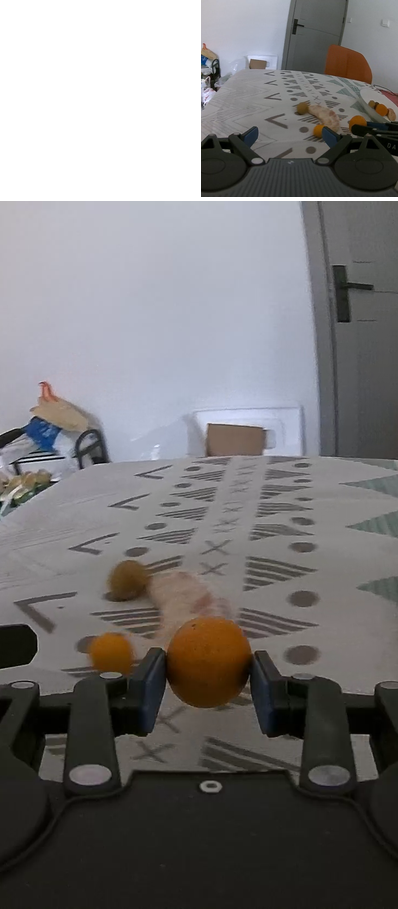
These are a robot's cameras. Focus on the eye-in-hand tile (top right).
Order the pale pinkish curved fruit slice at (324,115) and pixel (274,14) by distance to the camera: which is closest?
The pale pinkish curved fruit slice at (324,115).

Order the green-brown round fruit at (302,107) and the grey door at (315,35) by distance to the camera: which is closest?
The green-brown round fruit.

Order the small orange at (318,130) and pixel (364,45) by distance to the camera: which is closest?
The small orange at (318,130).

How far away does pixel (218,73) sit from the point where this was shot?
1.360 meters.

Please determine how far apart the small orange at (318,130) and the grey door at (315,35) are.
1.617 meters.

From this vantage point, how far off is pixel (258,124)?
0.197 meters.

